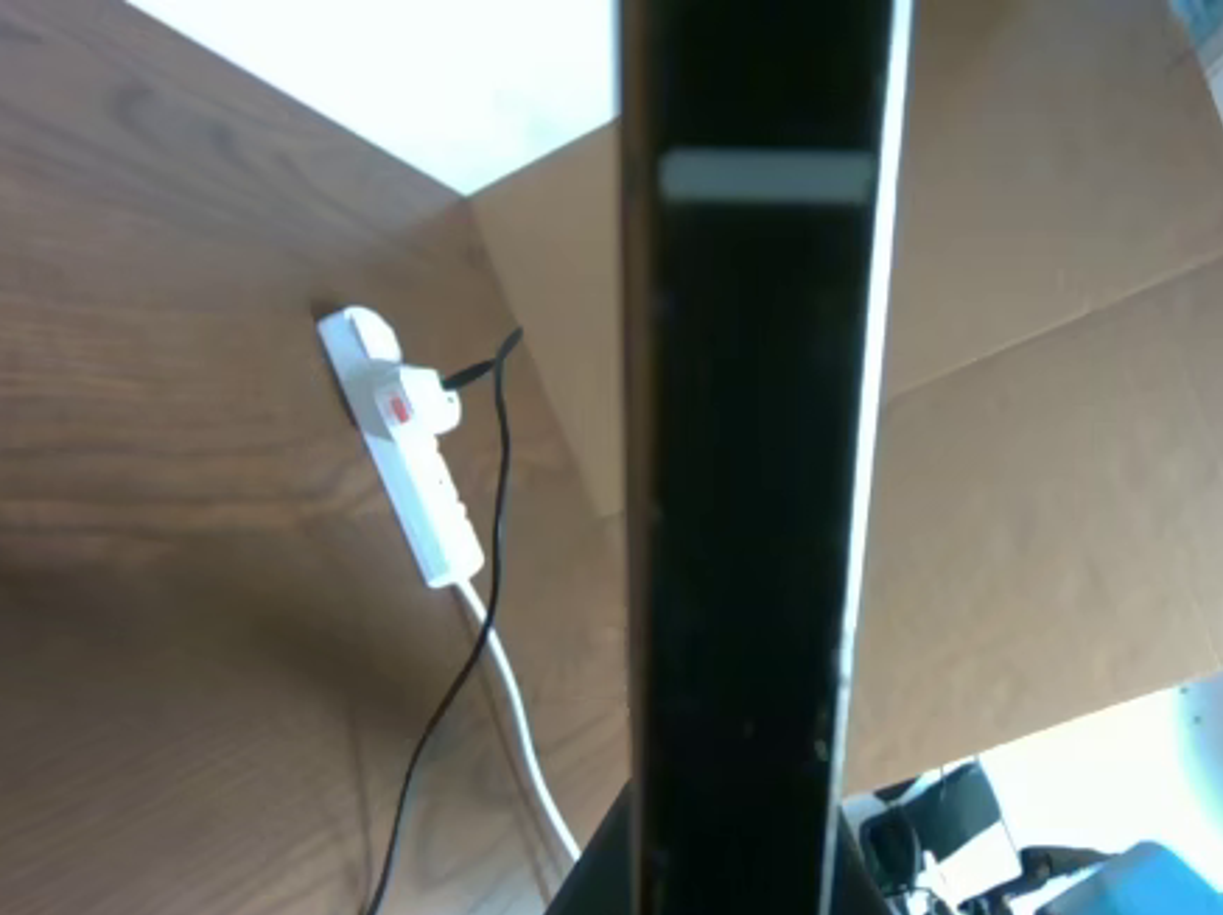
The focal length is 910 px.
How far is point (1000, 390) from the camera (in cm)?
93.5
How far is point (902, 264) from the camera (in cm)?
93.8
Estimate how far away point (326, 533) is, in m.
0.553
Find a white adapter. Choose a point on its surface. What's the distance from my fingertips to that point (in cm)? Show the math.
Where the fingertips would meet: at (711, 826), depth ≈ 9.5 cm
White adapter: at (407, 409), depth ≈ 61.2 cm
Forward = object depth - fingertip depth = 61.2 - 9.5 = 51.7 cm
Right of the fingertips ≈ -21.0 cm
Down from the fingertips ≈ -9.7 cm
Total distance = √(forward² + right² + down²) = √(51.7² + (-21.0)² + (-9.7)²) = 56.6 cm
